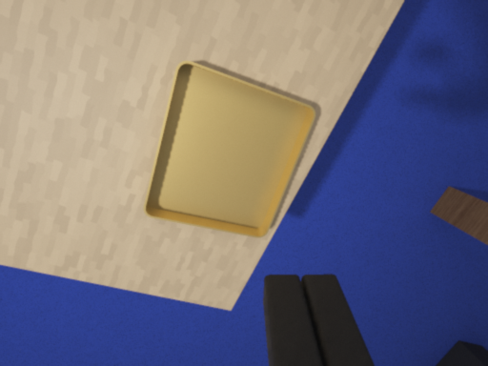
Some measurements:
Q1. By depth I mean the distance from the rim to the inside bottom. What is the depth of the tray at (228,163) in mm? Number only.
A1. 29

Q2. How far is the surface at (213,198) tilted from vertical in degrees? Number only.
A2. 90

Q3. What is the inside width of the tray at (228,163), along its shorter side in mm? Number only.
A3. 219

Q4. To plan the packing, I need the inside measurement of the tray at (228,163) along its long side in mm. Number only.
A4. 245

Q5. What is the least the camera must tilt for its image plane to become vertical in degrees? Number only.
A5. 65

